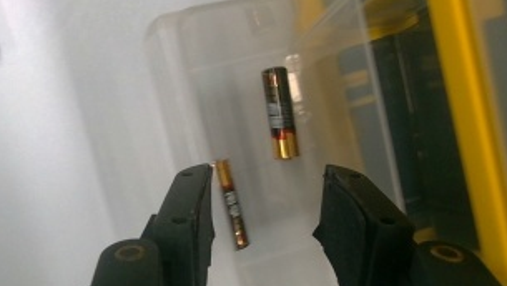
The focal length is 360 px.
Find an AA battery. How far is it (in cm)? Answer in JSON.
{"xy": [275, 75], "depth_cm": 20.8}
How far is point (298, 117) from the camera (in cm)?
23.7
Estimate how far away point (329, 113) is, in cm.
22.3
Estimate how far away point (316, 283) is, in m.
0.248
